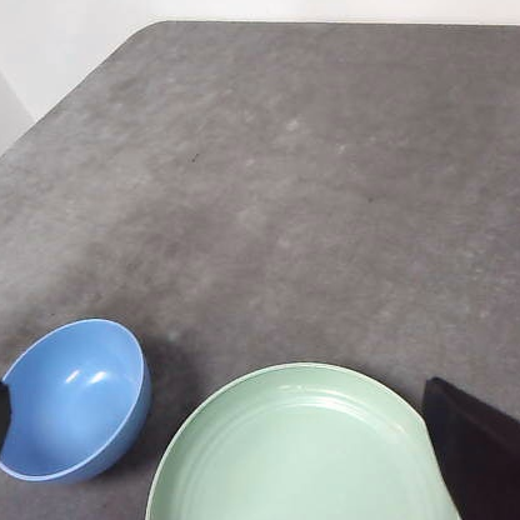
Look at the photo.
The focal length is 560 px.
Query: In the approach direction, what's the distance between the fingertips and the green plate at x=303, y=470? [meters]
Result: It's 0.204m.
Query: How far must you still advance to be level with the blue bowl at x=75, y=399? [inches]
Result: I'd say 12.1in.
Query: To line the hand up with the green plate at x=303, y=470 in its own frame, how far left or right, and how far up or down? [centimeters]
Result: It's 5.9cm right and 20.1cm down.
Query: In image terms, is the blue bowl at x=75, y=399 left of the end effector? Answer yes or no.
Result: Yes
